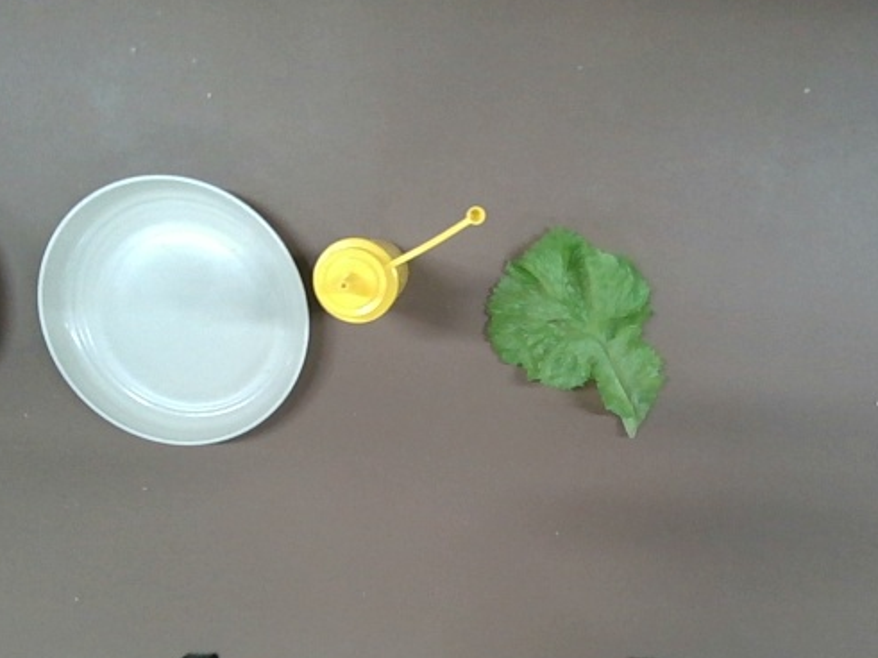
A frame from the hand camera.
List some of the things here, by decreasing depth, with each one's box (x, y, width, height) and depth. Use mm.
- white plate: [38, 175, 271, 270], 526 mm
- green lettuce leaf: [486, 229, 179, 209], 525 mm
- yellow plastic bottle: [313, 206, 173, 118], 380 mm

